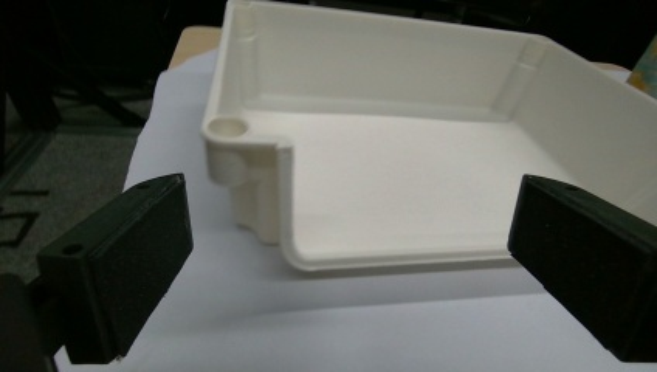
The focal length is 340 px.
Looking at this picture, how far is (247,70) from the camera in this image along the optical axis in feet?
0.940

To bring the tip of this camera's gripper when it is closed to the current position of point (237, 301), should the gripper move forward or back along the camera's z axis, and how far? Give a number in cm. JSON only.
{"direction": "forward", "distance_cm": 5.7}

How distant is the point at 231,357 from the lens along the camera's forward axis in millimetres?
148

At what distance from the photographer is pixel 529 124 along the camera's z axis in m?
0.327

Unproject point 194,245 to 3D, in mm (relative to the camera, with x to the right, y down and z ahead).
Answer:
(-75, 33, 189)

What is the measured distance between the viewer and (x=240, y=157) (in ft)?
0.469

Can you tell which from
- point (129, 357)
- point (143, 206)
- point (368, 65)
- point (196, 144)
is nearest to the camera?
point (143, 206)

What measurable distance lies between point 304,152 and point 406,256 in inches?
5.04

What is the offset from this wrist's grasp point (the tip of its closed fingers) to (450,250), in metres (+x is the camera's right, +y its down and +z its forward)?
(0.055, 0.032, 0.068)

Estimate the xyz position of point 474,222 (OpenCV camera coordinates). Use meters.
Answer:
(0.104, 0.026, 0.238)

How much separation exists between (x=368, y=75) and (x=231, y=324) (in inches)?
9.70

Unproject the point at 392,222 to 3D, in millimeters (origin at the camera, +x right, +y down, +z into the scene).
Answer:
(43, 24, 226)

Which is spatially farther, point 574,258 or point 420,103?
point 420,103

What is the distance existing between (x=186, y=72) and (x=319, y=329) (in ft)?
0.960

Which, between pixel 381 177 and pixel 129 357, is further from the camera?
pixel 381 177

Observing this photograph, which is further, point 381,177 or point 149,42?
point 149,42

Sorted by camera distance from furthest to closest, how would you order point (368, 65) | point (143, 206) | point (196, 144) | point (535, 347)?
point (368, 65) → point (196, 144) → point (535, 347) → point (143, 206)

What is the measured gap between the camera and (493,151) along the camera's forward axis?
12.28 inches

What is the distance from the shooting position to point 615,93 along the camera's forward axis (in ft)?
0.828

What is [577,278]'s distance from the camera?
0.075 metres

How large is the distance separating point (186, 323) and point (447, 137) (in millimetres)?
265

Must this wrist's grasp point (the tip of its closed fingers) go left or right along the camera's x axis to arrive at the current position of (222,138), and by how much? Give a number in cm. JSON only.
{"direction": "left", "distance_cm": 5.3}

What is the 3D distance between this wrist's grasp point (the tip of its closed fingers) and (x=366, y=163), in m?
0.162

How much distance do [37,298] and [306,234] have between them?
0.509 ft

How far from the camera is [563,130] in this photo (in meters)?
0.292

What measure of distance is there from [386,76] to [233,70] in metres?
0.153

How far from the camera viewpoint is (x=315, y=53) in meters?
0.297
